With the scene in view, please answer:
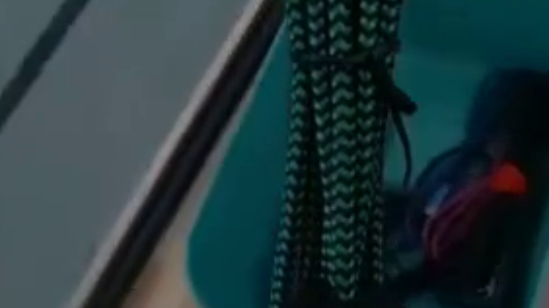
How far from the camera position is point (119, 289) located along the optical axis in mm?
456

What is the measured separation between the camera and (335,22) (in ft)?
0.33

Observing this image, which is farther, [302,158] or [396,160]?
[396,160]

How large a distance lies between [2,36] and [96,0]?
28.2cm

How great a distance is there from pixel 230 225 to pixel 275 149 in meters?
0.06

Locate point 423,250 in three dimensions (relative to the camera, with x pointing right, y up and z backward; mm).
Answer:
(95, -62, -398)

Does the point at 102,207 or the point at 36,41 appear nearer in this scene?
the point at 102,207

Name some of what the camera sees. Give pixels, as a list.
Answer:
- green cable [341,78]

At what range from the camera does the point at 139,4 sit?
172.5cm

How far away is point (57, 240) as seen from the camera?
1.46 m

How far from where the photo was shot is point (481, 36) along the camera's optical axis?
45.2cm

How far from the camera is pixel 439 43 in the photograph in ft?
1.57

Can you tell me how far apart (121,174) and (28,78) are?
42.7cm

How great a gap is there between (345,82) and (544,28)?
359mm

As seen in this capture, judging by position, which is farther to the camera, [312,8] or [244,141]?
[244,141]

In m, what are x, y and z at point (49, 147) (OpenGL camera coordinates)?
(-0.557, 0.014, -1.581)

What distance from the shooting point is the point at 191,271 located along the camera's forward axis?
0.35m

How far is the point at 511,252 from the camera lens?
0.38 m
